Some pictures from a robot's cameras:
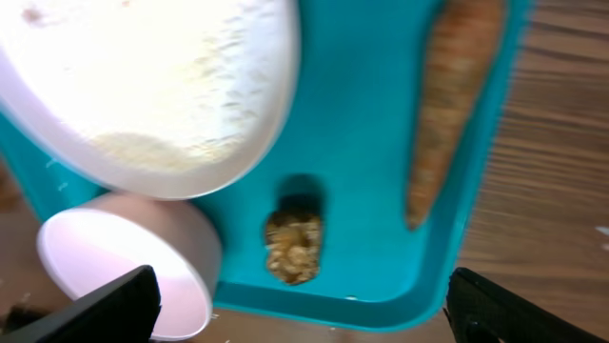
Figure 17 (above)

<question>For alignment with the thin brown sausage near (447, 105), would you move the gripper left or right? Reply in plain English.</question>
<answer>Horizontally, the thin brown sausage near (447, 105) is offset from the gripper to the right.</answer>
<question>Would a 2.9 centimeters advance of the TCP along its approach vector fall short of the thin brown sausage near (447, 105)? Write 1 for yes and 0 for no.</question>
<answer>1</answer>
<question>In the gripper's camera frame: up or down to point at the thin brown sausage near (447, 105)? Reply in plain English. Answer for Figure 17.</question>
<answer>In my own camera frame, to point at the thin brown sausage near (447, 105) I have to go up.</answer>
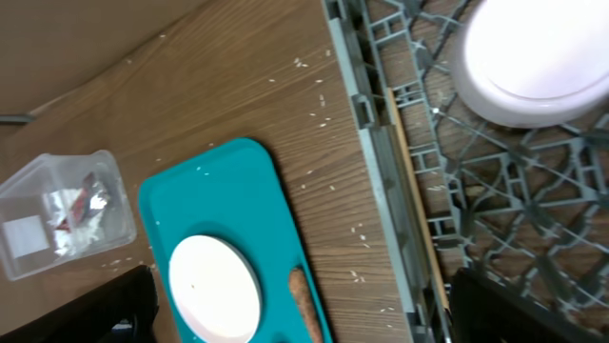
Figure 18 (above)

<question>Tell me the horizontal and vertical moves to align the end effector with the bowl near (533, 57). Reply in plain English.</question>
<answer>In the wrist camera view, aligning the jaws with the bowl near (533, 57) takes a move of 15.2 centimeters to the right and 5.5 centimeters up.</answer>
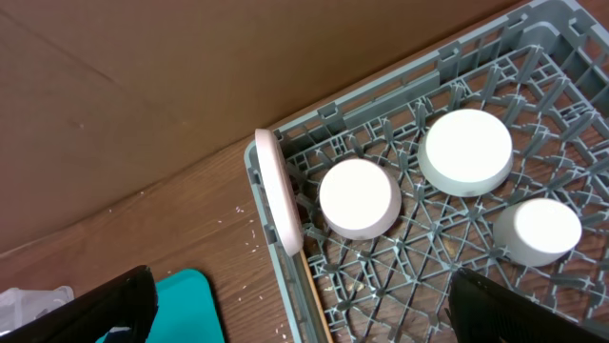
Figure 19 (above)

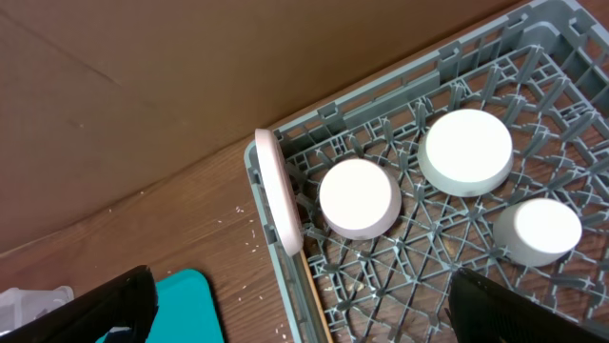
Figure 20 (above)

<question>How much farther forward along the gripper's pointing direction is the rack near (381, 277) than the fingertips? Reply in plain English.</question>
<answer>Measured along the approach axis, the fingertips are short of the rack near (381, 277) by 27.5 centimeters.</answer>
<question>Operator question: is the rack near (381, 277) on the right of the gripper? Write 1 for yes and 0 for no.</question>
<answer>1</answer>
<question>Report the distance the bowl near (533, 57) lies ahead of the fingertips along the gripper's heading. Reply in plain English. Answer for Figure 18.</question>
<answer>Looking down the gripper's axis, the fingertips are behind the bowl near (533, 57) by 14.3 centimeters.</answer>
